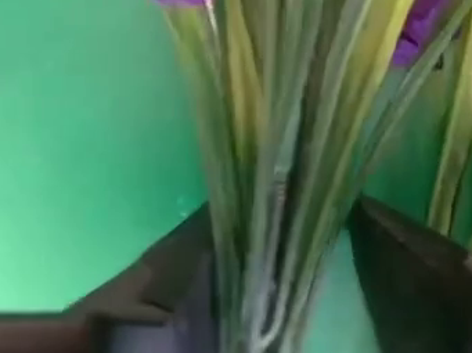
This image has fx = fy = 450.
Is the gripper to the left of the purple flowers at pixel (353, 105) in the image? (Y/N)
Y
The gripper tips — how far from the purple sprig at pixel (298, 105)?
33 mm
